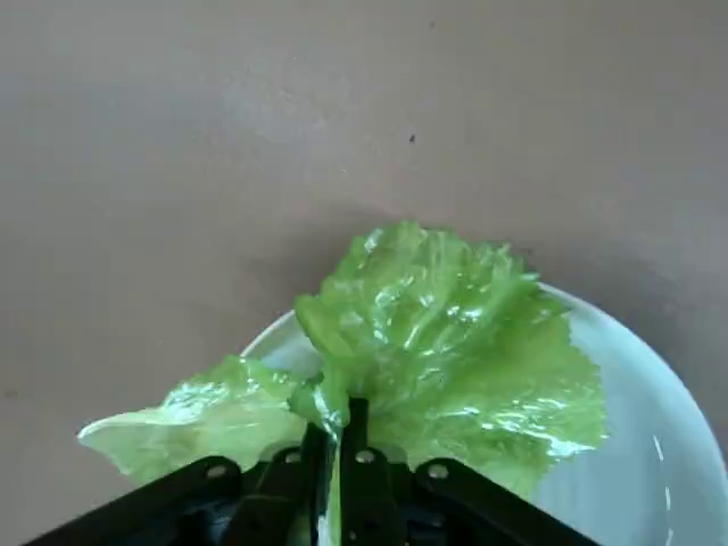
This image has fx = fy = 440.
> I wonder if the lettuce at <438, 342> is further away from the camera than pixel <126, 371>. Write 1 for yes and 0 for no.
0
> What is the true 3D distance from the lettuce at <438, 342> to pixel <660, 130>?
I'd say 10.0 cm.
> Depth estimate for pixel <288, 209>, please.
Around 16.1 cm.
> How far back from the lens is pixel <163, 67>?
Estimated at 15.8 cm.
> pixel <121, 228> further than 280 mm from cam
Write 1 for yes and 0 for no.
0
